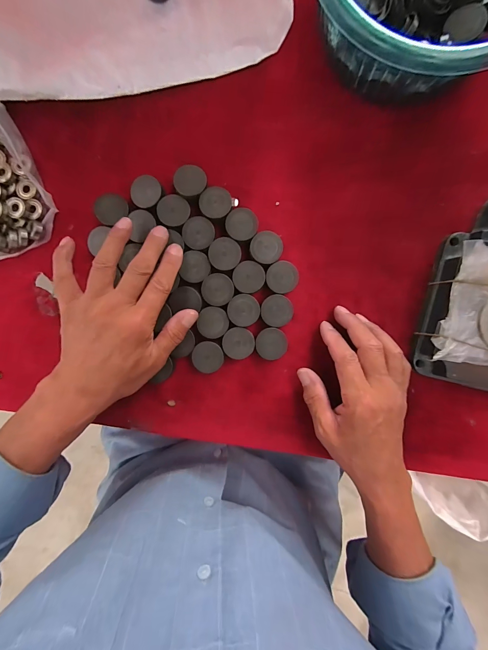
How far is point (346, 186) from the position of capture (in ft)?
0.976

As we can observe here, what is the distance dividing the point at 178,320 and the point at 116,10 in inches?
12.64

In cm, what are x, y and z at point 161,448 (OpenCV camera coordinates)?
(-12.2, 18.2, 42.8)

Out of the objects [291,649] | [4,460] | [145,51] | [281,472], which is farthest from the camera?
[281,472]

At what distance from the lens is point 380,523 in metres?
0.263

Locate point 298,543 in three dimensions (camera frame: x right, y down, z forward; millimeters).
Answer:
(56, 226, 299)

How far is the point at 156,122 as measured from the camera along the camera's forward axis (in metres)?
0.300

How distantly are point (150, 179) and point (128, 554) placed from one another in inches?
13.16

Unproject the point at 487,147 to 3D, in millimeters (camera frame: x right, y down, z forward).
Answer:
(245, -179, 292)

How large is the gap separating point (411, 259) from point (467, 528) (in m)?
0.530

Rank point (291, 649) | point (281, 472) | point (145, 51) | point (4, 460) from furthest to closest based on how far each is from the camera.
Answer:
point (281, 472) → point (145, 51) → point (4, 460) → point (291, 649)

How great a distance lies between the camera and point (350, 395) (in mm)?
254

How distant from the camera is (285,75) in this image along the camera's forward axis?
289mm

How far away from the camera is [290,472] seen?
0.439 metres

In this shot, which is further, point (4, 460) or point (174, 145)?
point (174, 145)

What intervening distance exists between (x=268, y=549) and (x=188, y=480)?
0.109 m

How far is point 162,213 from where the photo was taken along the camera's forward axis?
0.293 m

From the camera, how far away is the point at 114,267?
0.260 meters

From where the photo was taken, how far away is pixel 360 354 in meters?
0.271

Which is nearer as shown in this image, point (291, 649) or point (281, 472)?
point (291, 649)

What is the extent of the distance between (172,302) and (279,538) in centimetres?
26.1

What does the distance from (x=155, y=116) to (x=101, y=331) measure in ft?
0.754

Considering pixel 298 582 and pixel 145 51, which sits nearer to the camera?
pixel 298 582
